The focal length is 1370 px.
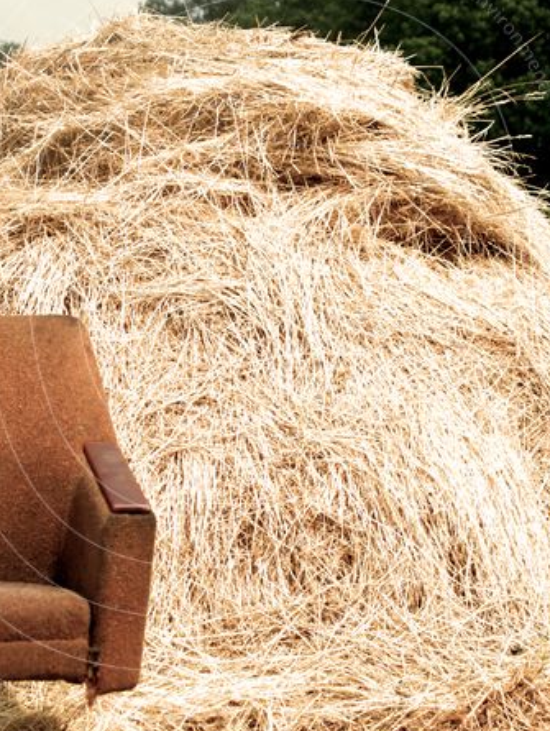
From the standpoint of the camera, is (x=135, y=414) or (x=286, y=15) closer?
(x=135, y=414)

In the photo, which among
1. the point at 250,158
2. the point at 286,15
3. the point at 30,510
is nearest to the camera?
the point at 30,510

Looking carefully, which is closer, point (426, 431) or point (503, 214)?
point (426, 431)

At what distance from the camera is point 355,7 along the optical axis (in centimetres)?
1194

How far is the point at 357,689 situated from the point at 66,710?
2.73 feet

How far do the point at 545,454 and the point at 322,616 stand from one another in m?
1.14

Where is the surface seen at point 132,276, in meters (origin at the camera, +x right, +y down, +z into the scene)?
(-0.53, -0.33, 5.02)

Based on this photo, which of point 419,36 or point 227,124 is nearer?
point 227,124

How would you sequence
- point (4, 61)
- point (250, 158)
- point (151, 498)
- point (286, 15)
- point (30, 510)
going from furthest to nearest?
1. point (286, 15)
2. point (4, 61)
3. point (250, 158)
4. point (151, 498)
5. point (30, 510)

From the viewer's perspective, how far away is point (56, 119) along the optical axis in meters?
5.84

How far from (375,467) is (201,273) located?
3.33 feet

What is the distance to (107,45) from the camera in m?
6.23

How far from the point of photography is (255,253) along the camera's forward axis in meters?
5.10

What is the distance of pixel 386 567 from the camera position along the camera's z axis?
4.46 metres

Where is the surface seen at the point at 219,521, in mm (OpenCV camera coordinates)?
(-180, 502, 4454)

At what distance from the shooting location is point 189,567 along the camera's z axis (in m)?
4.41

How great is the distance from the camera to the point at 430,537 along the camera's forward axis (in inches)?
178

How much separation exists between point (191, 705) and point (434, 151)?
9.08 feet

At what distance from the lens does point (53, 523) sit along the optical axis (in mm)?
3588

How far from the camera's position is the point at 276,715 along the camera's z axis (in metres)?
3.87

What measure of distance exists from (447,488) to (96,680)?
184 centimetres

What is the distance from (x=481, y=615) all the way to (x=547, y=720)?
0.57 metres

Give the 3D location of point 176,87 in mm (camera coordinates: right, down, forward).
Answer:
(-410, -1155, 5653)
